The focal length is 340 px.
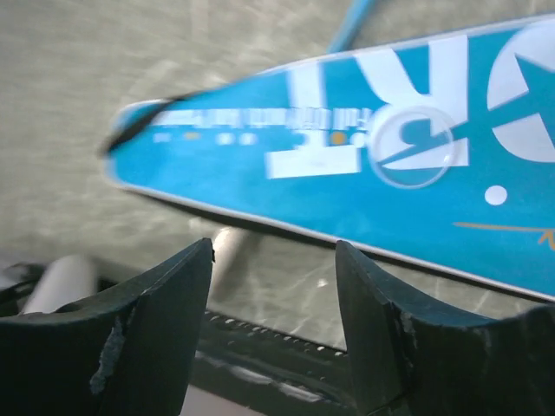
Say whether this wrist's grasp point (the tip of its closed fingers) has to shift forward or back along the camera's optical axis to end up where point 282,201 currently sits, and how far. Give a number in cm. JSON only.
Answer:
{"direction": "forward", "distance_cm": 17.2}

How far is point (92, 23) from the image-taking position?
45.1cm

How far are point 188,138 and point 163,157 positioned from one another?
38 mm

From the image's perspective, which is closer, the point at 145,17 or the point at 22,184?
the point at 145,17

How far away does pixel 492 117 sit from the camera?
0.869 ft

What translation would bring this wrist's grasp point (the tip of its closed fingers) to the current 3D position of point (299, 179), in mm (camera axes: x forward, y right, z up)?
(166, 19, 43)

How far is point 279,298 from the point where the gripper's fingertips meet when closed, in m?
0.27

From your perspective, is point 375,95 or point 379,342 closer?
point 379,342

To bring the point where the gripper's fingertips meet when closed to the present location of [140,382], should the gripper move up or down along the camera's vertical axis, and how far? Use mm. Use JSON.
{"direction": "down", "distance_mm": 22}

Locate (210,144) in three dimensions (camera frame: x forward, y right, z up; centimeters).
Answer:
(33.8, -7.4, 6.2)

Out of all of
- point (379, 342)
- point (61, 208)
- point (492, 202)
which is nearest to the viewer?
point (379, 342)

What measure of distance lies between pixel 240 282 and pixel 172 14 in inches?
13.07

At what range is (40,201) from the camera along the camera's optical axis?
551 mm

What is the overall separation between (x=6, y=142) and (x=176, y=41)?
384 millimetres

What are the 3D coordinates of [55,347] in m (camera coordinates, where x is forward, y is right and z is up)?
(0.050, -0.034, -0.021)

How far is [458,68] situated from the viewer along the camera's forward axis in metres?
0.27

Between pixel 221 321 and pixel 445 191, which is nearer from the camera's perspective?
pixel 445 191

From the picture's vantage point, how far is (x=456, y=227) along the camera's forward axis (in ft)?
0.92

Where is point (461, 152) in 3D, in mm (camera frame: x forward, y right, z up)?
(276, 145, 44)

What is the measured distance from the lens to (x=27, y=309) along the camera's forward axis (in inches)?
18.48

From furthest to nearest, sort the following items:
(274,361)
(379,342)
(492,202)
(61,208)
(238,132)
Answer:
1. (61,208)
2. (274,361)
3. (238,132)
4. (492,202)
5. (379,342)

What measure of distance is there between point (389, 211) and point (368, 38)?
0.17 meters

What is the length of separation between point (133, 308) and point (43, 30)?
0.59m

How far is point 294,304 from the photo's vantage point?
1.287 feet

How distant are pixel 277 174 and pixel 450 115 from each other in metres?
0.15

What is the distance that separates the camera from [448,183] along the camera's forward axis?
0.923ft

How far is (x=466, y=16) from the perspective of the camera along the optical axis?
0.935ft
